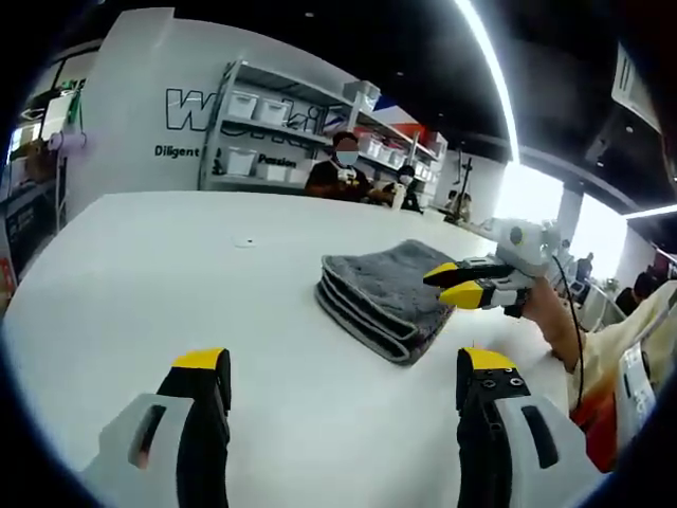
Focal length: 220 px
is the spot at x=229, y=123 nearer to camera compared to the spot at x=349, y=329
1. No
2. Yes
1
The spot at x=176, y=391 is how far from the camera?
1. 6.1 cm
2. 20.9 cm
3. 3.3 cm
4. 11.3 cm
1
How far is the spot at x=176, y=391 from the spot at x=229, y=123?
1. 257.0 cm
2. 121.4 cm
1
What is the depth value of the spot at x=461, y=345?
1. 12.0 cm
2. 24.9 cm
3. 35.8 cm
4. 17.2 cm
2
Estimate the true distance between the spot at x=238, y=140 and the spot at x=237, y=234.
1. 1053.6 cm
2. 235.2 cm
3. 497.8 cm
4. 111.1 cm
2
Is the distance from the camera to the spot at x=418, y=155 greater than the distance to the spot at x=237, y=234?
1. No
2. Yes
2
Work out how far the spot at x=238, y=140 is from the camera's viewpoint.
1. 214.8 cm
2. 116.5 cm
1
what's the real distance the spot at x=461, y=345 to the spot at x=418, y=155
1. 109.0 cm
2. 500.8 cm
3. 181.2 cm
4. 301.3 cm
2
